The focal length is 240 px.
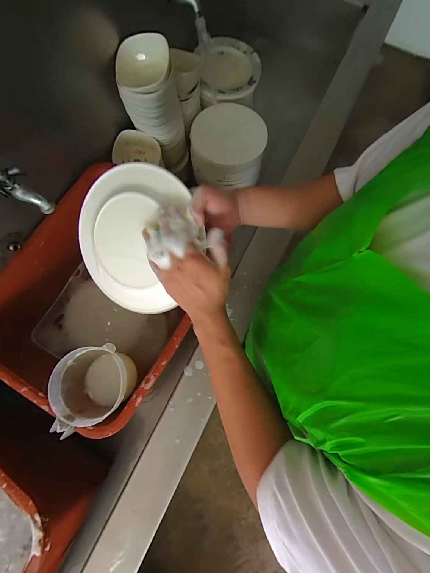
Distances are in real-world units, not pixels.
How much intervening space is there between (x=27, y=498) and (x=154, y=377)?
0.284 meters

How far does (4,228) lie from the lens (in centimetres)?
54.1

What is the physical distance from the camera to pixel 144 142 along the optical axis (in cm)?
73.4

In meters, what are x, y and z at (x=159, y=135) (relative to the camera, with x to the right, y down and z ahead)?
(-0.158, -0.428, 0.701)

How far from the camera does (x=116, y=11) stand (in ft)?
2.253

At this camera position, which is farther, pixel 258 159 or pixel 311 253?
pixel 258 159

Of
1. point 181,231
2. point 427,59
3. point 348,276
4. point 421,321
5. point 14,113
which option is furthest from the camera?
point 427,59

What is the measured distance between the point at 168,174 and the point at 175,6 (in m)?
0.581

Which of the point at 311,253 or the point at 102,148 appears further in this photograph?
the point at 102,148

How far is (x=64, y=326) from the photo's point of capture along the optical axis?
2.340 feet

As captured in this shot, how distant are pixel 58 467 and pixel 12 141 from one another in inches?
34.32

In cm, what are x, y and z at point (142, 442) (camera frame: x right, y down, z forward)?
(-21.8, 46.8, 72.2)

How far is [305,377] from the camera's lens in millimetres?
228

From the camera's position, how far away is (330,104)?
31.49 inches

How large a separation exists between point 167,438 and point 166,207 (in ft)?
1.673

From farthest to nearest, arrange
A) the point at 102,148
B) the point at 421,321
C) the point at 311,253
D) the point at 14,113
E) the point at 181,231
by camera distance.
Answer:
1. the point at 102,148
2. the point at 14,113
3. the point at 181,231
4. the point at 311,253
5. the point at 421,321

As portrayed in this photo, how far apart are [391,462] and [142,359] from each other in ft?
2.117

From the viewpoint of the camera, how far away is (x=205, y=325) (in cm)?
34.8

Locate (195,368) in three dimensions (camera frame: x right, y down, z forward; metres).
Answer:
(-0.048, 0.204, 0.599)

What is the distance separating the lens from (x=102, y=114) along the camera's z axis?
0.702m

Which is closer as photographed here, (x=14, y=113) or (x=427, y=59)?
(x=14, y=113)

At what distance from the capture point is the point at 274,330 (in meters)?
0.338

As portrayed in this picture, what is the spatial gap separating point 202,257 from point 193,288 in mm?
45
